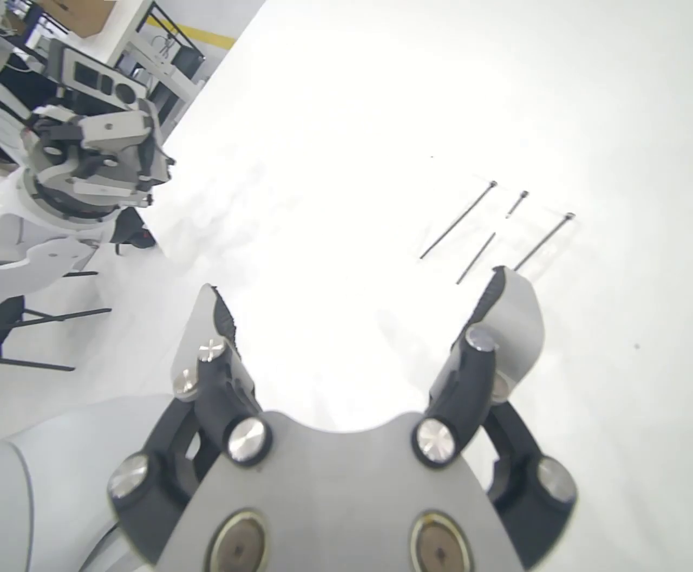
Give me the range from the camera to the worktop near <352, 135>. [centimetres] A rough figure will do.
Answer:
34 cm
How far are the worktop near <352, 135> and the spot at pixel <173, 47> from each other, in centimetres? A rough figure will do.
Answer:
259 cm
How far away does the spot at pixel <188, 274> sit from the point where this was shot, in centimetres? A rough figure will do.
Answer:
40 cm
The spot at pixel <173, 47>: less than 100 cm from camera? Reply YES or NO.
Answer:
NO
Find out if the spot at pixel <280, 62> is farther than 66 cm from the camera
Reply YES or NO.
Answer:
NO
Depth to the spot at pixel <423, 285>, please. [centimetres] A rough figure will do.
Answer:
26 cm
